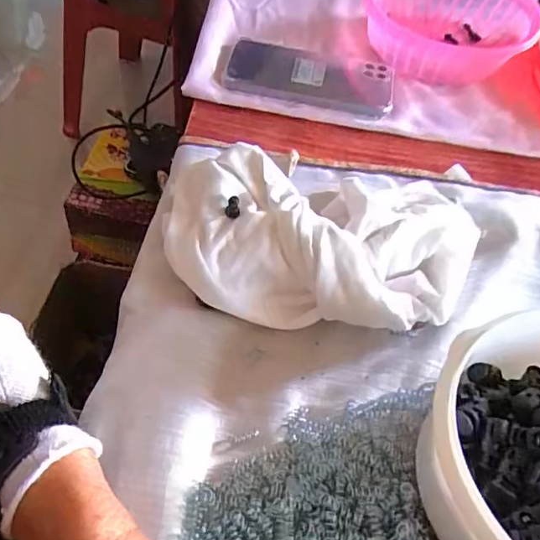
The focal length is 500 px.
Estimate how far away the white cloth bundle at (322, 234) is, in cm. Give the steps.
Edge pixels: (162, 216), (466, 280)
Physical size ≈ 22.5 cm
Apparent size = √((466 − 162)² + (280 − 216)²) = 311 px
Depth = focal length × physical size / apparent size = 500 × 22.5 / 311 = 36.2 cm
